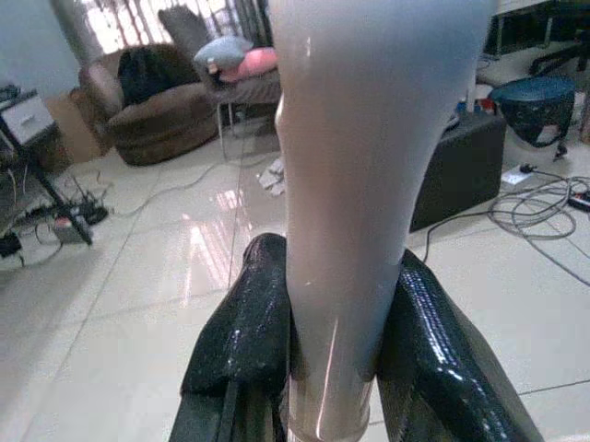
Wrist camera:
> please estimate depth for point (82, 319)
122.3 cm
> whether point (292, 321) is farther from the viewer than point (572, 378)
no
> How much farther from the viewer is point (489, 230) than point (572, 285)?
20.8 cm
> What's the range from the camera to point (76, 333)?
117.5 cm
